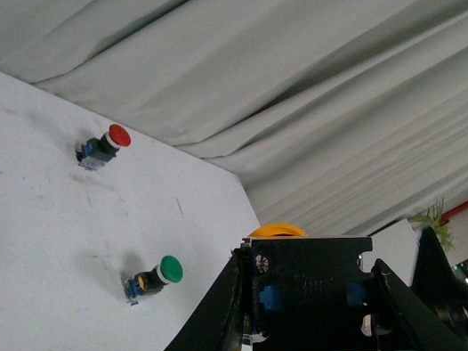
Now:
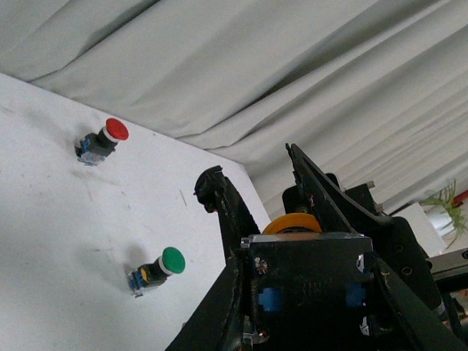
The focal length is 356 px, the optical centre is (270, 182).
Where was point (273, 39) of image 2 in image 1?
[277, 54]
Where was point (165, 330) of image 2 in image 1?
[159, 340]
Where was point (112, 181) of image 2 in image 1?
[111, 187]
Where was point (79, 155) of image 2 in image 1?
[80, 159]
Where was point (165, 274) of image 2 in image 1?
[163, 283]
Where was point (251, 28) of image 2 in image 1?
[256, 43]
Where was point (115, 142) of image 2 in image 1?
[116, 149]
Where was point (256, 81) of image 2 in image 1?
[257, 94]
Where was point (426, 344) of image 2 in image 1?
on the gripper
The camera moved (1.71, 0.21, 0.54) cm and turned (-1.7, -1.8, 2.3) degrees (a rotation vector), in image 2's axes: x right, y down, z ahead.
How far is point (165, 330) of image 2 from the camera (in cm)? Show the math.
In image 1: (159, 340)
Lens distortion: small
Corrected for the turn = (159, 340) rotated by (1.7, 1.8, -2.3) degrees = (179, 330)
Parallax in x = 179 - 165 = 14 px
Pixels from centre = 179 - 270 = -91 px
Depth = (focal length * move right - pixels from centre * move ahead) / parallax = (356 * 1.71 - (-91) * 0.54) / 14 = (608.76 - (-49.14)) / 14 = 657.9 / 14 = 47.0 cm
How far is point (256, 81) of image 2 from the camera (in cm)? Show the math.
In image 1: (257, 94)
Lens distortion: small
Corrected for the turn = (257, 94) rotated by (1.7, 1.8, -2.3) degrees = (264, 83)
Parallax in x = 264 - 256 = 8 px, too small to triangulate
Depth ≈ 69.9 cm
